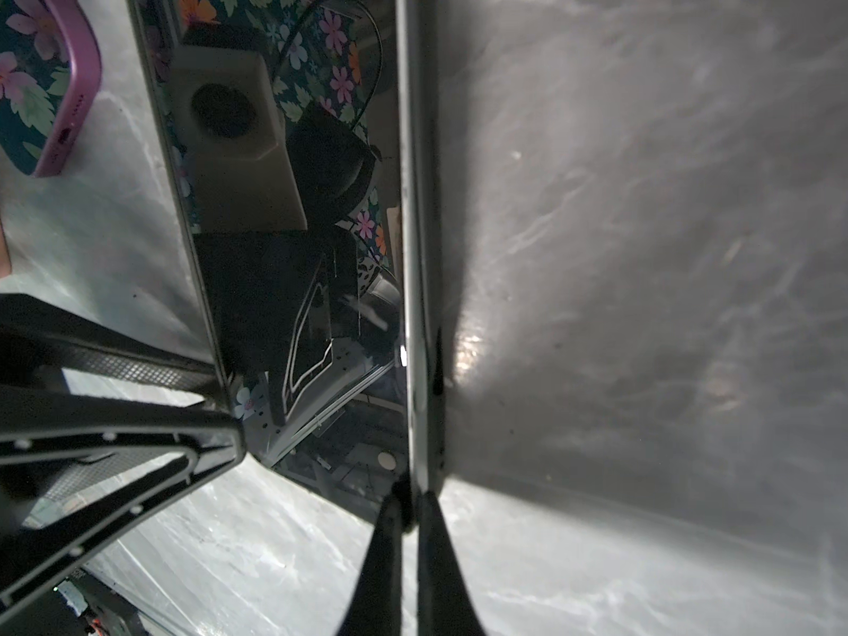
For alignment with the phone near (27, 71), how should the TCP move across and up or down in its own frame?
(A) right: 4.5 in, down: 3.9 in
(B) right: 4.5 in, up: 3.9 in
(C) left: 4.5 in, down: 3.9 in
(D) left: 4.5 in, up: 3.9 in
(D)

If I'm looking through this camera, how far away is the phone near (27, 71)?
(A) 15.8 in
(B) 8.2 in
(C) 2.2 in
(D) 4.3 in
(D)

